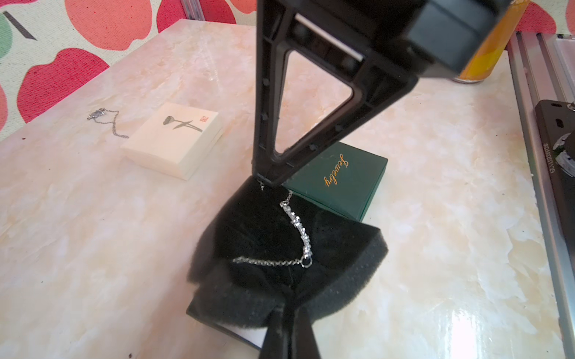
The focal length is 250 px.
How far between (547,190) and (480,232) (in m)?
0.093

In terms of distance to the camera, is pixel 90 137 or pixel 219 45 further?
pixel 219 45

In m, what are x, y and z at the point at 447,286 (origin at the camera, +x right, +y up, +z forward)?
(0.134, -0.084, 0.208)

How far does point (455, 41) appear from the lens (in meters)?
0.059

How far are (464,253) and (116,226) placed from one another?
0.352 metres

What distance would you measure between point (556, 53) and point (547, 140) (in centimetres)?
22.6

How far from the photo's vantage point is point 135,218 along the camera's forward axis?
280 mm

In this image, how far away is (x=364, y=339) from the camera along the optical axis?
7.58 inches

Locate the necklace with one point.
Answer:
[297,225]

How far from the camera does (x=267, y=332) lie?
0.259 ft

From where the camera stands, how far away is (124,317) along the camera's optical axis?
0.721ft

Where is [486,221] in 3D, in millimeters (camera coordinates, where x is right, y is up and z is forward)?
(192, -37, 238)

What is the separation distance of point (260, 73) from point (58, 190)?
0.362 m

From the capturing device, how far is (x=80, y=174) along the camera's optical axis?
0.330 m

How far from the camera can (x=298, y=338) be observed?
75 mm

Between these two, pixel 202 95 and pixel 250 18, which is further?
pixel 250 18

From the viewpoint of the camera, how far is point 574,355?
0.175m

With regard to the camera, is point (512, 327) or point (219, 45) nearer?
point (512, 327)
